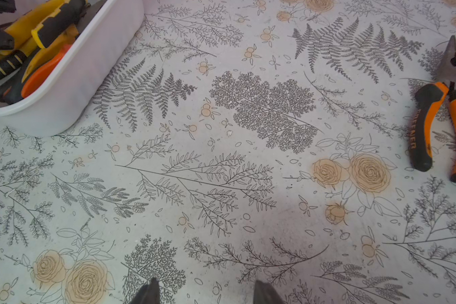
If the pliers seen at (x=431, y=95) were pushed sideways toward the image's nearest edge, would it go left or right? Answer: Right.
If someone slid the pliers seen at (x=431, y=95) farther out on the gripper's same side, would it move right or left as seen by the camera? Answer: Right.
